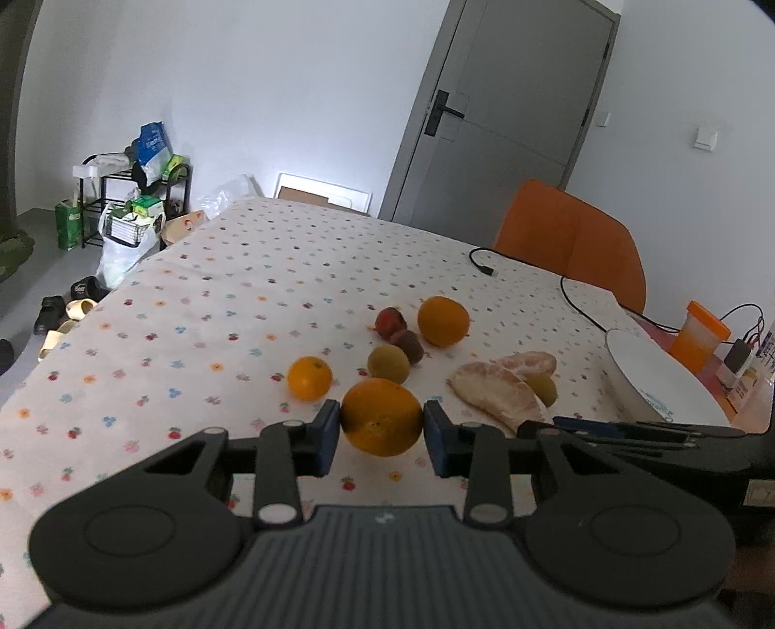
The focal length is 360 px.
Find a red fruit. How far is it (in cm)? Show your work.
Pixel: (388, 321)
Opposite edges: (376, 330), (401, 315)
Apparent size = sqrt((401 - 376)^2 + (330 - 315)^2) = 29 px
Physical size: about 2.2 cm
Distance = focal length * physical size / apparent size = 360 * 2.2 / 29 = 27.3 cm
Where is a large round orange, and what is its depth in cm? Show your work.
Pixel: (310, 379)
Opposite edges: (290, 390), (328, 366)
Apparent size = sqrt((328 - 290)^2 + (390 - 366)^2) = 45 px
Physical size: about 2.5 cm
Distance = focal length * physical size / apparent size = 360 * 2.5 / 45 = 20.0 cm
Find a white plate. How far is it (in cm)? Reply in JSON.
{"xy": [655, 387], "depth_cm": 33.9}
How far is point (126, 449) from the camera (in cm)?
13.0
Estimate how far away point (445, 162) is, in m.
1.577
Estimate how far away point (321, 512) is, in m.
0.059
